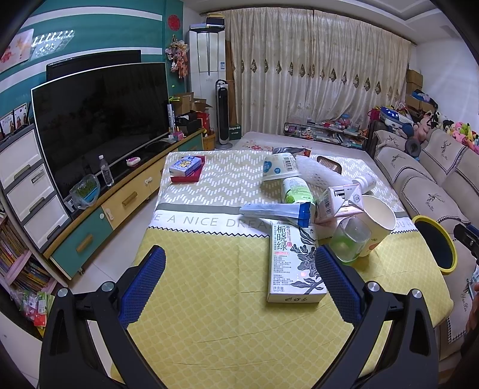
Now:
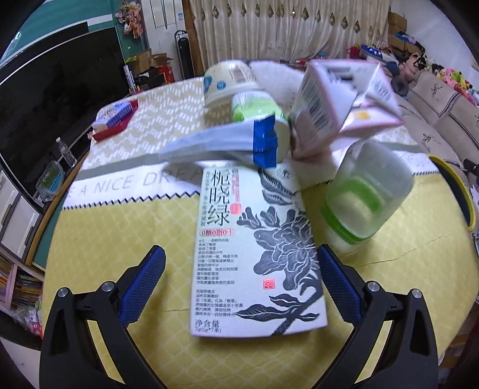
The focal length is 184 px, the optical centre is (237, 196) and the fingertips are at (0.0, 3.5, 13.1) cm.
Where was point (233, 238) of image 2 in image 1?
[288, 255]
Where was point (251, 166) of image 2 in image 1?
[295, 225]
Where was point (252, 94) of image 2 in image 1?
[296, 181]
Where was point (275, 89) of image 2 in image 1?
[308, 173]
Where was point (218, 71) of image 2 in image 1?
[276, 160]
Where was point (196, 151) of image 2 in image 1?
[267, 214]
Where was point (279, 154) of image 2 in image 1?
[309, 221]
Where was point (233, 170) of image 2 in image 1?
[287, 226]
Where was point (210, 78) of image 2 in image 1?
[270, 163]
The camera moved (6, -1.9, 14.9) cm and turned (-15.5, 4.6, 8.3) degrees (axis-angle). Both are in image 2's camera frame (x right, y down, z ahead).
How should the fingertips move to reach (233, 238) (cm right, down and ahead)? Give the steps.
Match in image 1: (288, 255)
Lens distortion: too large to triangulate
Estimated depth ≈ 10.6 cm
Right of the camera = (x − centre x) × depth ÷ focal length = (233 − 237) × 10.6 ÷ 184 = -0.2 cm
Down from the camera = (y − centre y) × depth ÷ focal length = (238 − 196) × 10.6 ÷ 184 = 2.4 cm
From the fingertips = (right, down, depth) − fingertips = (-0.2, 2.4, 10.6) − (0.0, 3.5, 13.1) = (-0.2, -1.1, -2.5) cm
Is that point where the fingertips would close? maybe
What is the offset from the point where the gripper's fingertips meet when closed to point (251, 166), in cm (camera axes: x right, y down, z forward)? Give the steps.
Match in image 1: (295, 225)
Lens distortion: too large to triangulate
Estimated depth ≈ 14.0 cm
Right of the camera = (x − centre x) × depth ÷ focal length = (251 − 237) × 14.0 ÷ 184 = 1.1 cm
Down from the camera = (y − centre y) × depth ÷ focal length = (166 − 196) × 14.0 ÷ 184 = -2.3 cm
From the fingertips = (right, down, depth) − fingertips = (1.1, -2.3, 14.0) − (0.0, 3.5, 13.1) = (1.1, -5.8, 0.9) cm
Is that point where the fingertips would close? no
